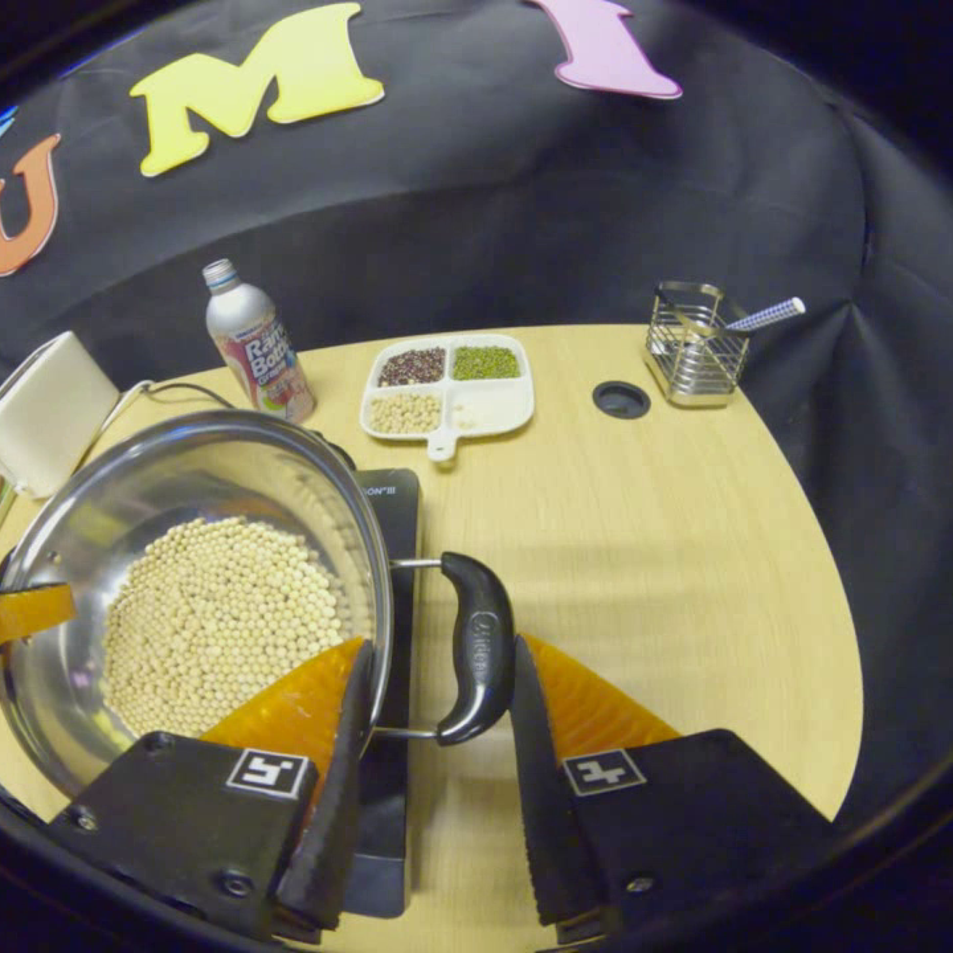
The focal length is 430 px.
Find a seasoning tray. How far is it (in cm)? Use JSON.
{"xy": [486, 405], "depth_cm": 36.5}
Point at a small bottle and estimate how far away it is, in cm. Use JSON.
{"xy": [245, 328], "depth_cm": 31.9}
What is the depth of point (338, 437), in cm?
39.5
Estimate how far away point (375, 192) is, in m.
0.411
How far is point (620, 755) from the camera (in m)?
0.066
